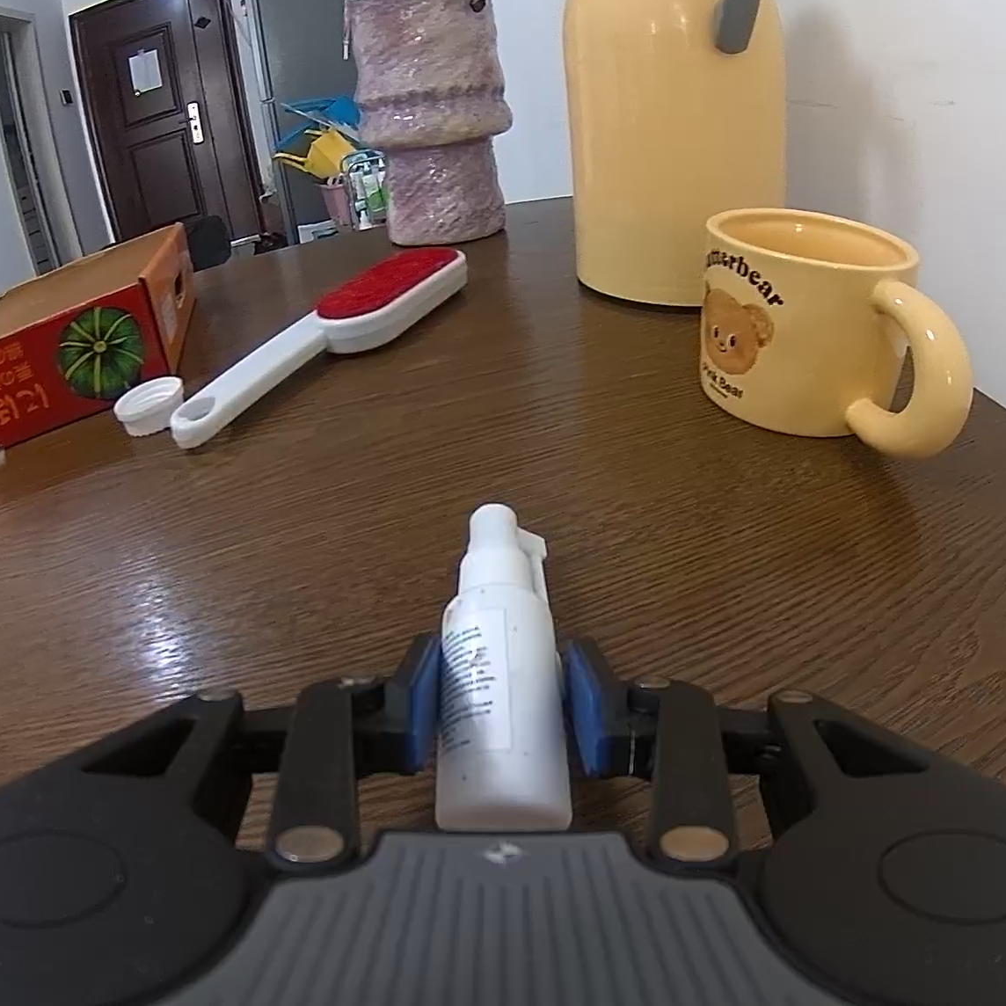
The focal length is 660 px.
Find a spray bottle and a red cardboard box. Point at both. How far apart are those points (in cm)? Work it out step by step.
Spray bottle: pixel (500, 777), depth ≈ 10.4 cm
Red cardboard box: pixel (51, 353), depth ≈ 31.6 cm
Gap across the image ≈ 30.2 cm
Depth gap = 31.6 - 10.4 = 21.2 cm
Straight-line distance = √(gap across the image² + depth gap²) = √(30.2² + 21.2²) = 36.9 cm
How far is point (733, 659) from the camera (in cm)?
17.2
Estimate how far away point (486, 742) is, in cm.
10.9
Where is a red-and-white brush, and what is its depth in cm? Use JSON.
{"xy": [359, 317], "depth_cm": 34.6}
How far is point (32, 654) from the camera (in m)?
0.192
